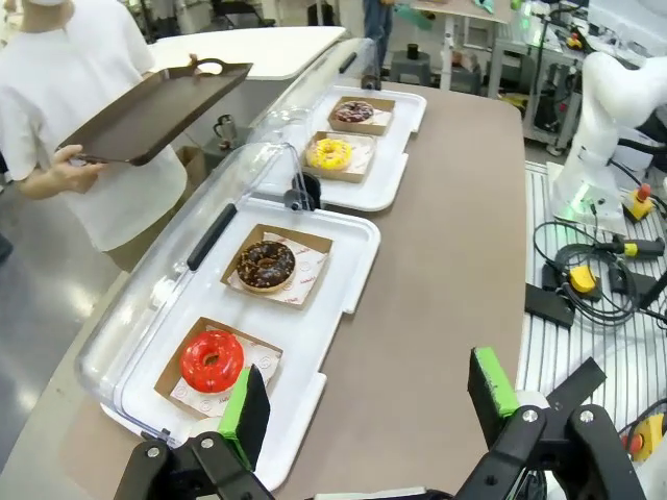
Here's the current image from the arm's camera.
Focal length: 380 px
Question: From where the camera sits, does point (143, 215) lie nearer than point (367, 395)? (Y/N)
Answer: N

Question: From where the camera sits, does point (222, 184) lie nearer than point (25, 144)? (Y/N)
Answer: Y

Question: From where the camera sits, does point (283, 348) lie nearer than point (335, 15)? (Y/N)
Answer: Y

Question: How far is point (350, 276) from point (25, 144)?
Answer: 27.8 in

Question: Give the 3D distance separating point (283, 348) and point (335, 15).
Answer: 155.2 in

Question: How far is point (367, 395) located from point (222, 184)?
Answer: 13.2 in

